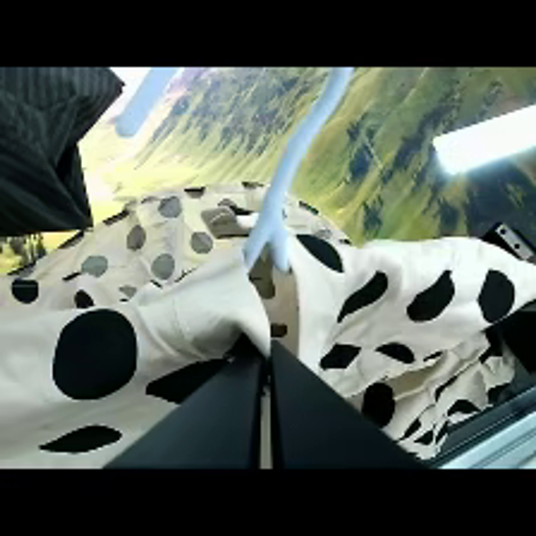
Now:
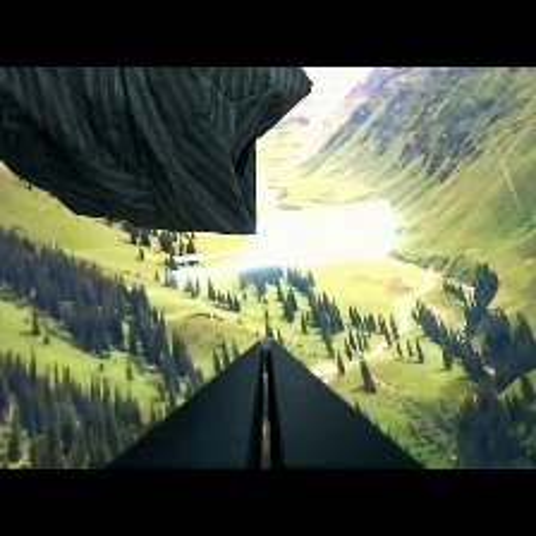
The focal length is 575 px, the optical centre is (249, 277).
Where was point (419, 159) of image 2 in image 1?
[238, 138]
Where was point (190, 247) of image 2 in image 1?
[32, 248]
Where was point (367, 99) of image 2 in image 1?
[184, 92]
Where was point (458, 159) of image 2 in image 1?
[271, 133]
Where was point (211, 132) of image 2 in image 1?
[23, 142]
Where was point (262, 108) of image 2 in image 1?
[71, 113]
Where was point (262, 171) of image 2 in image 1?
[94, 170]
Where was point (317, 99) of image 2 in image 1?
[137, 98]
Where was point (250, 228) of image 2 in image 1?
[84, 222]
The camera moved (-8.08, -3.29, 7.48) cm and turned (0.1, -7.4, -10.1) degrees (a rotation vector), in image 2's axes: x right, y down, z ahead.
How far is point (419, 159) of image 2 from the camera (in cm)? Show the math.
Same point in image 1: (238, 138)
Lens distortion: small
Without the rotation = (238, 138) rotated by (-0.1, 7.4, 10.1) degrees = (337, 145)
Parallax in x = 337 - 419 = -82 px
Pixels from centre = 337 - 249 = 88 px
Depth = (focal length × move right - pixels from centre × move ahead) / parallax = (575 × (-8.08) - 88 × 7.48) / (-82) = (-4646 - 658.24) / (-82) = -5304.24 / (-82) = 64.7 cm
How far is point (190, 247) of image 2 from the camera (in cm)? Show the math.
Same point in image 1: (32, 248)
Lens distortion: small
Without the rotation = (32, 248) rotated by (-0.1, 7.4, 10.1) degrees = (121, 220)
Parallax in x = 121 - 190 = -69 px
Pixels from centre = 121 - 249 = -128 px
Depth = (focal length × move right - pixels from centre × move ahead) / parallax = (575 × (-8.08) - (-128) × 7.48) / (-69) = (-4646 - (-957.44)) / (-69) = -3688.56 / (-69) = 53.5 cm
